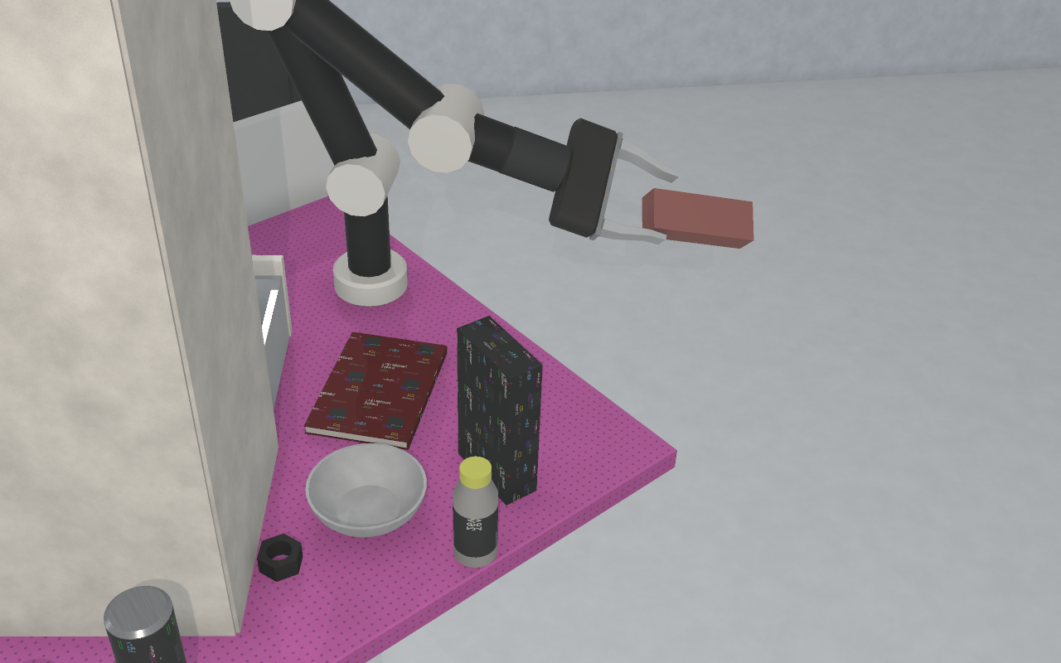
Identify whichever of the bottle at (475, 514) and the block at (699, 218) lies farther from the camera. That's the block.
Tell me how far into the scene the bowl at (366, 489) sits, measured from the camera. The depth is 122 cm.
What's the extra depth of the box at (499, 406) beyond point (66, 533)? 16 cm.
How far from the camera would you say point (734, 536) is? That's 246 cm.
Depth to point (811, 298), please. About 314 cm.
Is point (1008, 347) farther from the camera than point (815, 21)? no
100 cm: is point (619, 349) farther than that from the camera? yes
